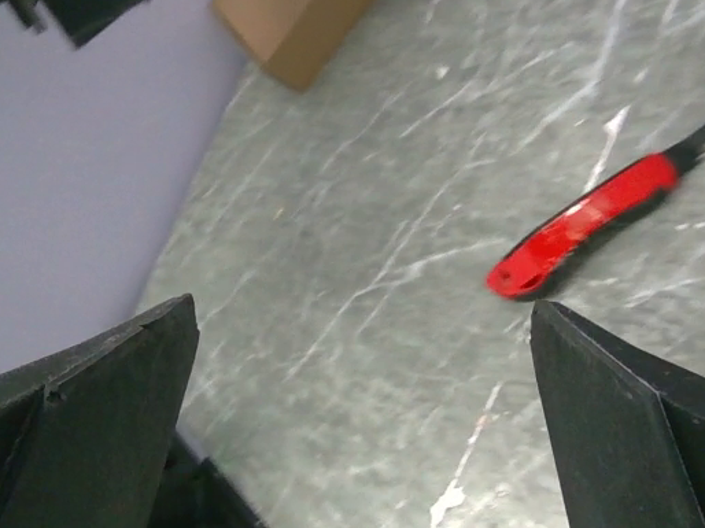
The off-center distance of the red utility knife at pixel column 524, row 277 from the gripper centerline is 10 cm right.
The fingertips would come level with the red utility knife after a forward move of 16 cm.
